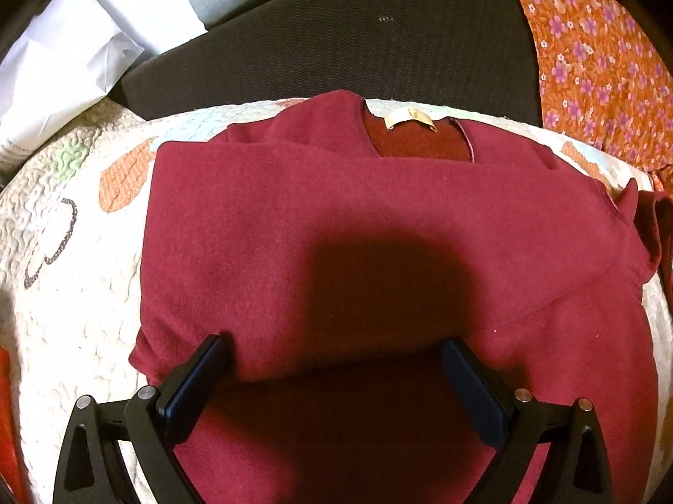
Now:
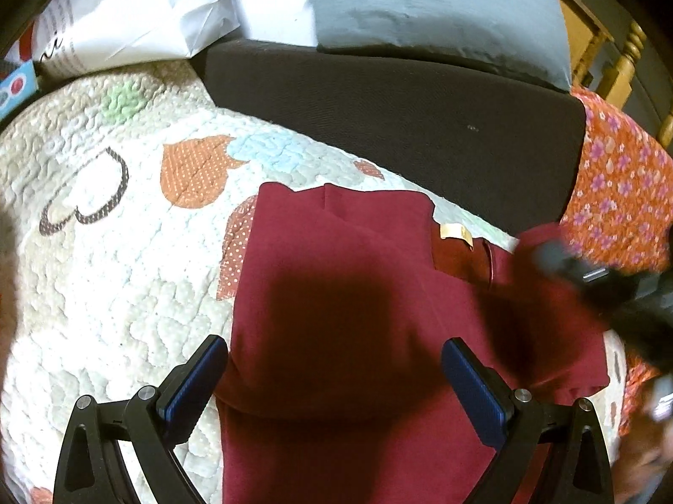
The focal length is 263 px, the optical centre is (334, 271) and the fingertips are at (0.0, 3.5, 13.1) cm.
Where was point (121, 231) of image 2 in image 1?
[74, 254]
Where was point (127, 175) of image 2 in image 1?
[75, 210]
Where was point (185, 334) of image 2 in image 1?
[120, 318]
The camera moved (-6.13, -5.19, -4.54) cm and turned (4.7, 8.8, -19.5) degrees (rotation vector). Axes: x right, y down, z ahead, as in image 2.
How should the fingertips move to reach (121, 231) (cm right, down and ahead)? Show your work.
Same point in image 1: (74, 254)
Lens distortion: too large to triangulate
Estimated depth: about 15.8 cm
Right of the camera: about -17.1 cm
Down from the camera: about -3.2 cm
From the fingertips = (right, down, depth) - fingertips = (-17.1, -3.2, 15.8) - (0.0, 3.5, 13.1) = (-17.1, -6.7, 2.7) cm
Between the fingers? no
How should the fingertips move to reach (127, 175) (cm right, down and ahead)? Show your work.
Same point in image 1: (75, 210)
Lens distortion: too large to triangulate
Estimated depth: about 18.0 cm
Right of the camera: about -19.8 cm
Down from the camera: about -9.2 cm
From the fingertips = (right, down, depth) - fingertips = (-19.8, -9.2, 18.0) - (0.0, 3.5, 13.1) = (-19.8, -12.7, 4.9) cm
Between the fingers? no
